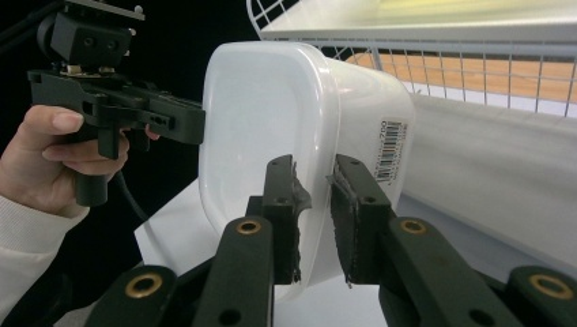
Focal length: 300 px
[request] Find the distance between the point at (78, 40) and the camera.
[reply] 0.201 m
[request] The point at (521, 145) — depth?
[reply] 0.300 m
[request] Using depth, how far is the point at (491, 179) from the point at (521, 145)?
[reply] 0.053 m
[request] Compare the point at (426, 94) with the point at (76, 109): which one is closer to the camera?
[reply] the point at (76, 109)
